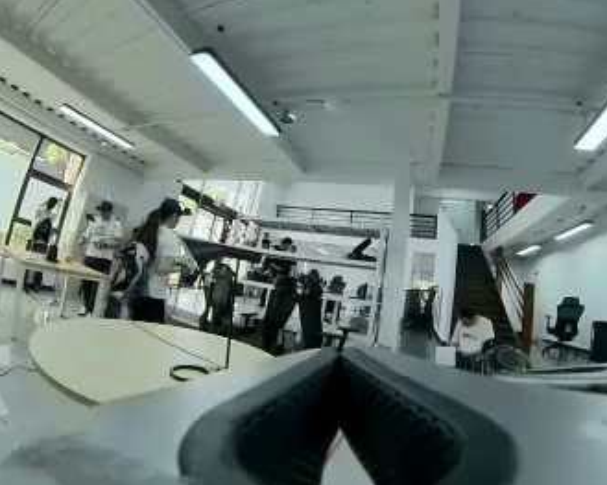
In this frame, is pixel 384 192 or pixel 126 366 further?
pixel 384 192

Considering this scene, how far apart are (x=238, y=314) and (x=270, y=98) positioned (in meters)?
2.11

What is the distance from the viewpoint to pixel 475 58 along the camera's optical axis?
54.49 inches

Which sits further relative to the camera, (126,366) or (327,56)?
(327,56)

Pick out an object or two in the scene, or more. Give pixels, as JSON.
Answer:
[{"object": "lamp", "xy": [226, 349]}]

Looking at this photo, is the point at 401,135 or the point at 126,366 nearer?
the point at 126,366

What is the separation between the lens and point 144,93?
2426mm

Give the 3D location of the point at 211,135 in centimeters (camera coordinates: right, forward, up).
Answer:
(-115.7, 320.0, 129.7)

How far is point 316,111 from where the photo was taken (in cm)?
237.7

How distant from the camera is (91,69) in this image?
6.747 feet

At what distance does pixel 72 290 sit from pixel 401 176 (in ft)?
16.01

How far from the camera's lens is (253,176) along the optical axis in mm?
3800

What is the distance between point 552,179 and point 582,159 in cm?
41.4

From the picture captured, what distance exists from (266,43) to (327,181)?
199.6 cm

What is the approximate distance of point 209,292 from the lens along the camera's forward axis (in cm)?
245.0

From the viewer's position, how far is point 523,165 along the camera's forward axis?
248.3 centimetres

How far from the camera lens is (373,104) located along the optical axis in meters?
2.13

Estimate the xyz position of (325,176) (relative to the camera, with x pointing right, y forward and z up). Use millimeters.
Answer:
(276, 3417, 835)
